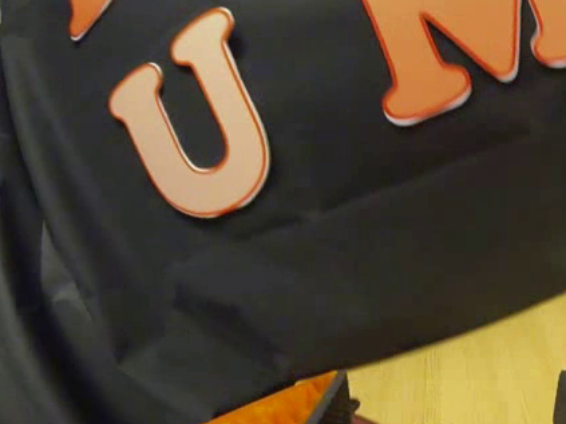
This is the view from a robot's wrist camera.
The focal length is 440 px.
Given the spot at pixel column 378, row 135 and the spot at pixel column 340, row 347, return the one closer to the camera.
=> The spot at pixel column 378, row 135
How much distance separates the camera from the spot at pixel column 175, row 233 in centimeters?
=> About 73.8 cm
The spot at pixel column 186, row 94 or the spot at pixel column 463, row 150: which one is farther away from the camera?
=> The spot at pixel column 186, row 94
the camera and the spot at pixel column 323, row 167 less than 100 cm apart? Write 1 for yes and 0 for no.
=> 1
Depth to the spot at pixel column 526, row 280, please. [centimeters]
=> About 58.1 cm
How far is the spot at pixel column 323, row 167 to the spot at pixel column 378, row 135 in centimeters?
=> About 9.5 cm
